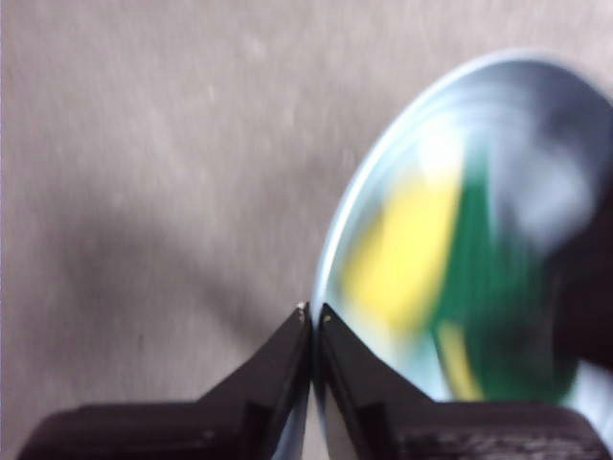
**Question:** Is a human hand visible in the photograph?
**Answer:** No, none is visible.

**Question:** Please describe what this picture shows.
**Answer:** The picture shows a dark gripper at the edge of a pale dish that holds blurred yellow, green and dark items, on a greyish-brown surface.

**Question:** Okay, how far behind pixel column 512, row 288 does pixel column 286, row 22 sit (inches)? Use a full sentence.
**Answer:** Behind pixel column 512, row 288, at a greater camera distance, sits pixel column 286, row 22, by 11.3 inches.

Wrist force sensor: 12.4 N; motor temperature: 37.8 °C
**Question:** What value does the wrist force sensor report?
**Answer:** The wrist force sensor reports 12.4 N.

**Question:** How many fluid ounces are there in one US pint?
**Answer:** There are 16 US fluid ounces in one US pint.

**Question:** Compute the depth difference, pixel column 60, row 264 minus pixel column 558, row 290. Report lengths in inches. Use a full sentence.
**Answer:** The additional distance from the camera to pixel column 60, row 264, beyond pixel column 558, row 290, is 4.4 inches.

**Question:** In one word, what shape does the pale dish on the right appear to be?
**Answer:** Round

